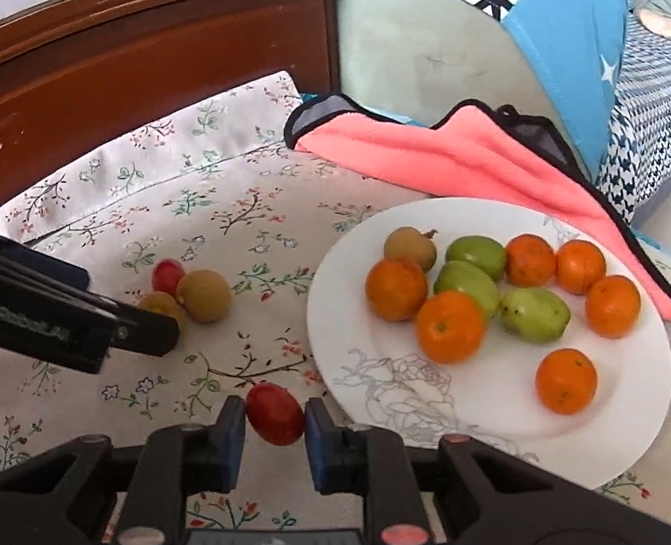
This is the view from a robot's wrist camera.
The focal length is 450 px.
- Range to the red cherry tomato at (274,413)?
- 127 millimeters
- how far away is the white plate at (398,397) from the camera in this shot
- 187 millimeters
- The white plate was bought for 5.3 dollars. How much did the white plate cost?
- The white plate cost 5.3 dollars.
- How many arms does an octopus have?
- An octopus has eight arms.
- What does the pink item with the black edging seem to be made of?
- It seems to be made of a soft, fleecy fabric.
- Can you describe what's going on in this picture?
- A black gripper holds a small red fruit over a floral cloth, next to a white plate of orange and green fruits and one brownish one. Another dark gripper or arm reaches in from the left near a few more small fruits. A pink cloth with black edging lies behind the plate.
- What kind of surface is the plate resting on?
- It rests on a pale cloth printed with small flowers and leafy sprigs.
